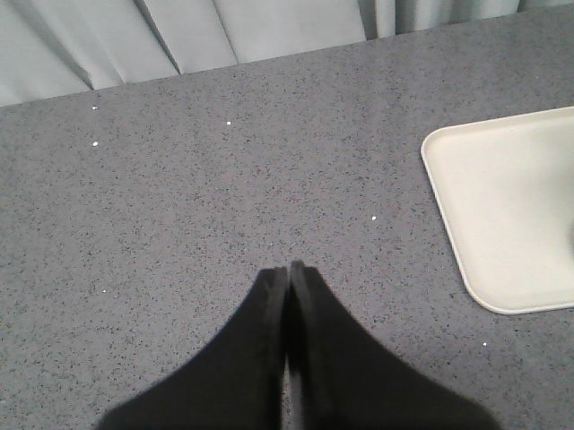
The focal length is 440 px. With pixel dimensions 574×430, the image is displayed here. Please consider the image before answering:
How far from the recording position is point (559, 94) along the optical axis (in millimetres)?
519

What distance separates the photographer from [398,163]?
502 mm

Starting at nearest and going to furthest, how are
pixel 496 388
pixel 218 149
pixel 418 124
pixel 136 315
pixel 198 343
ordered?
pixel 496 388
pixel 198 343
pixel 136 315
pixel 418 124
pixel 218 149

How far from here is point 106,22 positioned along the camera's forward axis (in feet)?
1.91

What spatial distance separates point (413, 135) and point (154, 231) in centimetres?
32.2

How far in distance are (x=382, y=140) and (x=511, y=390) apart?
0.946 ft

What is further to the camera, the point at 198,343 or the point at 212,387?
the point at 198,343

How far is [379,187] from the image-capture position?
0.49 m

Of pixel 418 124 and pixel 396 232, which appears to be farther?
pixel 418 124

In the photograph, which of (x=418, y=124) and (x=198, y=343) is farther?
(x=418, y=124)

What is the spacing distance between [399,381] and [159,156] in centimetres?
54.4

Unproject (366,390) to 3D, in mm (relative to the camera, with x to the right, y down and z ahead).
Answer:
(11, 28, 64)

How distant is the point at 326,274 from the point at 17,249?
1.212ft

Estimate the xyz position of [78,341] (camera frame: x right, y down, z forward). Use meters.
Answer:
(-0.209, 0.146, 0.443)

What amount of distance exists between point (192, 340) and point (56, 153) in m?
0.35

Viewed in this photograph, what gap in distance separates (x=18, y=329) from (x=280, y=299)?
0.47 metres

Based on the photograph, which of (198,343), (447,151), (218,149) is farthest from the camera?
(218,149)

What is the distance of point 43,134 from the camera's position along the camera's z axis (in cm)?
63.5

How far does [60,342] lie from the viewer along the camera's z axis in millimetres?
446

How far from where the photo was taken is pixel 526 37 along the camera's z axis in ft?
1.92

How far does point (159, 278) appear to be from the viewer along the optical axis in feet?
1.53

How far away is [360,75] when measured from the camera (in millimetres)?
598

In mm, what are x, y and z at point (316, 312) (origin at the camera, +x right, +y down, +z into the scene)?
(6, 24, 91)
